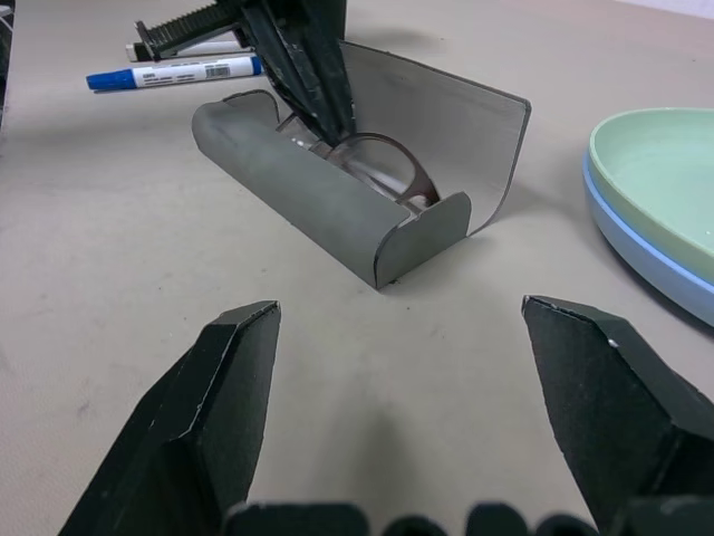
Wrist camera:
<question>Quick one: pixel 411,285 or pixel 643,441, which is farther out from the camera?</question>
<answer>Pixel 411,285 is the more distant one.</answer>
<question>What is the direct line distance between pixel 643,441 and pixel 247,279? No need to be exact.</question>
<answer>Best guess: 14 cm.</answer>
<question>What's the distance from my viewpoint to pixel 210,66? No need to be exact.</question>
<answer>Pixel 210,66 sits about 32 cm away.</answer>
<question>Work out how far pixel 113,294 is from pixel 210,66. No need to be exact.</question>
<answer>Just about 22 cm.</answer>
<question>From where this photo was taken, how far away is pixel 113,294? No need to be exact.</question>
<answer>It's 16 cm away.</answer>
<question>distance camera pixel 316,185
No need to be exact.</question>
<answer>Close to 18 cm.</answer>
<question>If I'm looking through this camera, how far away is pixel 247,279? No need to be exact.</question>
<answer>Its depth is about 17 cm.</answer>
